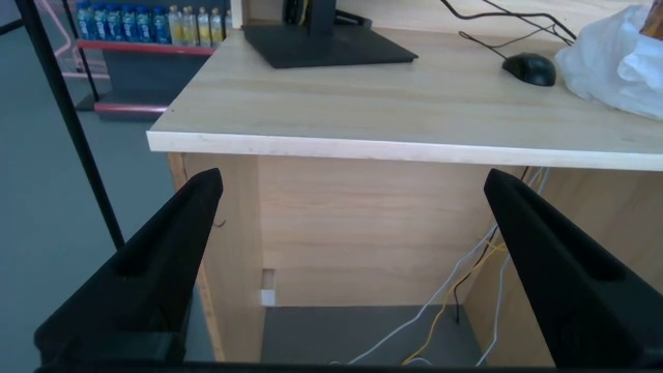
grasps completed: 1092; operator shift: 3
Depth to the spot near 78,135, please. 59.1 cm
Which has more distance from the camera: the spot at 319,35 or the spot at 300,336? the spot at 300,336
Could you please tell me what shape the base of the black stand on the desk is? The base of the stand is a flat shape with four sides and straight edges.
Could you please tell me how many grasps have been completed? 1092 grasps
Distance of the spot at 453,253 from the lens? 107.2 cm
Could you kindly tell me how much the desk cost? Sorry, the photo can't tell me that.
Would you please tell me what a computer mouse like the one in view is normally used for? It is normally used to move a pointer and click on things on a computer screen.
